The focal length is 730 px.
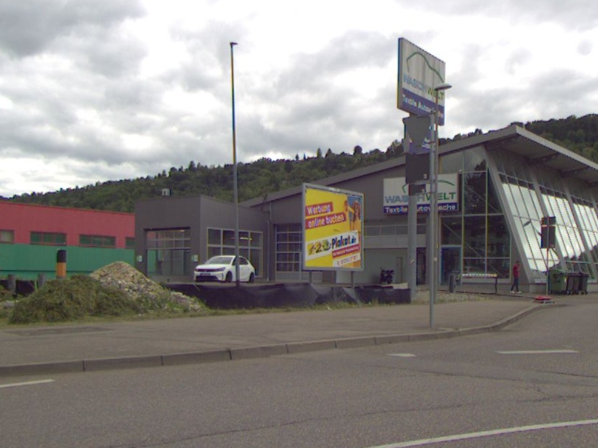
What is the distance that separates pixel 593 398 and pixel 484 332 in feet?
20.6

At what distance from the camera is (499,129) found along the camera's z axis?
4341 centimetres

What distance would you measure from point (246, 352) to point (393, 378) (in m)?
2.32

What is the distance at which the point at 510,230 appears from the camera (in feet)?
142

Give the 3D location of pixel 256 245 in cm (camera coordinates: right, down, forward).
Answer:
(-314, 156, 5327)

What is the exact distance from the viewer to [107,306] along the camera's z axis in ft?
50.3

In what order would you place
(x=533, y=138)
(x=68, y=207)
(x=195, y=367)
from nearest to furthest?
1. (x=195, y=367)
2. (x=533, y=138)
3. (x=68, y=207)

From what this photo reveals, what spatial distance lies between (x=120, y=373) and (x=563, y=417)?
16.4 ft

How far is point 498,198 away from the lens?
143 ft

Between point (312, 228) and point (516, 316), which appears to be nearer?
point (516, 316)

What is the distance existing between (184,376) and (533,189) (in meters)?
44.9

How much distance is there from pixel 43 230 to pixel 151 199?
46.8 feet

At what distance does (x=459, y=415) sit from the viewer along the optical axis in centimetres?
676

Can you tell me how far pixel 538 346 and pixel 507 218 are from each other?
108 feet

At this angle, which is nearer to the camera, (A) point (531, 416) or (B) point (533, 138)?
(A) point (531, 416)

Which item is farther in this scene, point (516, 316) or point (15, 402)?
point (516, 316)

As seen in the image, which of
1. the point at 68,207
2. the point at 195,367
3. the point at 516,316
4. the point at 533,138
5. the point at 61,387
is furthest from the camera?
the point at 68,207

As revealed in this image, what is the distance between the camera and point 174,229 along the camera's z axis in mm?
55080

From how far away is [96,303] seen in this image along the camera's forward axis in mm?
15325

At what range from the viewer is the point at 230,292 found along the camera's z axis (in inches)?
869

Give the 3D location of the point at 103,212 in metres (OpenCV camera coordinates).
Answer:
(-17.18, -0.99, 64.39)

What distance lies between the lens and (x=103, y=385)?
797 cm

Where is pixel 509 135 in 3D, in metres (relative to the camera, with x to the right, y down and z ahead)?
(12.48, -4.99, 43.71)
